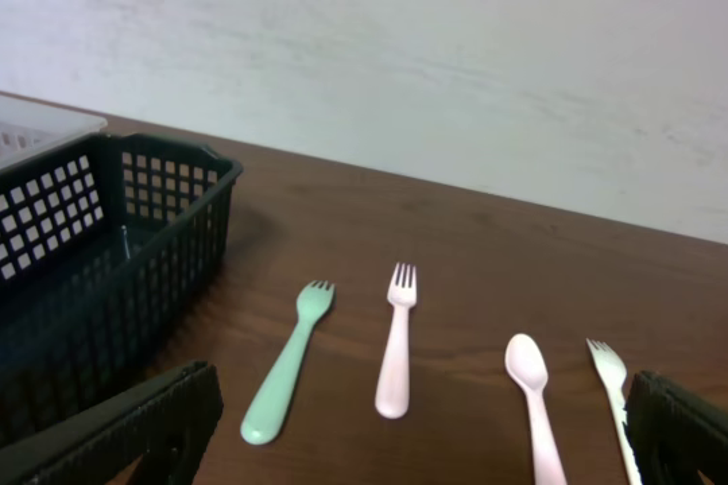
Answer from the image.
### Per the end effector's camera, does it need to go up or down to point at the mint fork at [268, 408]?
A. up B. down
B

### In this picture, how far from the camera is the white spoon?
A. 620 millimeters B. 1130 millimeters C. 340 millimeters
C

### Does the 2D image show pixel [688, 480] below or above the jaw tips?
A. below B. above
A

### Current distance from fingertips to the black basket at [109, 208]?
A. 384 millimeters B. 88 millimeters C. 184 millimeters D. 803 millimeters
A

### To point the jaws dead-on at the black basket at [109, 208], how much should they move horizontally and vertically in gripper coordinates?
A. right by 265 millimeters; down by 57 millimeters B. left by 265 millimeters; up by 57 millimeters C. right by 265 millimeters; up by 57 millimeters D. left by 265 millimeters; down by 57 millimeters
D

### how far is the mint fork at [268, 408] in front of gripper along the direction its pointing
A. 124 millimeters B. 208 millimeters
A

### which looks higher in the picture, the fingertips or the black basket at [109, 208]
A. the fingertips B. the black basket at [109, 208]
B

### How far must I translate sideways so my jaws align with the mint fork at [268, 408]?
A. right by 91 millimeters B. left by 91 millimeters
B

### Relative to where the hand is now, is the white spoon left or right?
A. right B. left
A

